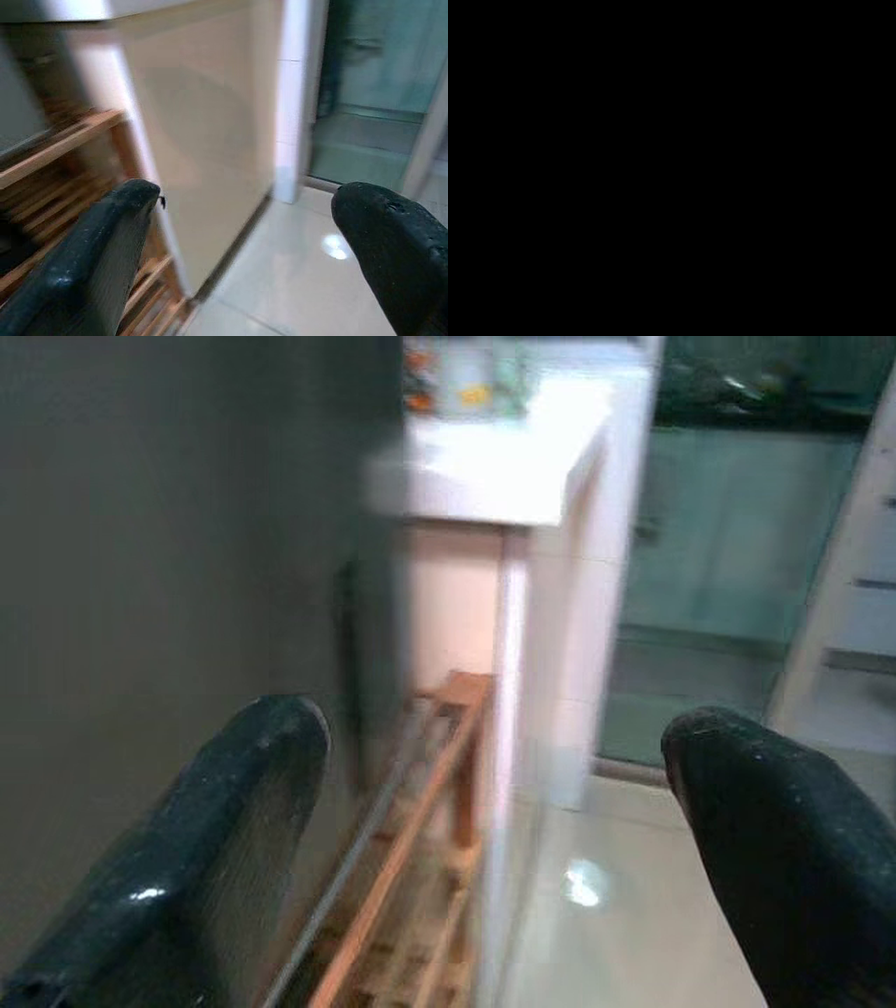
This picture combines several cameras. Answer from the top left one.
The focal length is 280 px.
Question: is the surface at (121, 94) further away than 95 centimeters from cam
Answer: no

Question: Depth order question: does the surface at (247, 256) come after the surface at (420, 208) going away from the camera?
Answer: yes

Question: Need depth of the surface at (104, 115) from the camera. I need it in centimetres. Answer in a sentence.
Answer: Looking through the camera, the surface at (104, 115) is about 39.7 centimeters away.

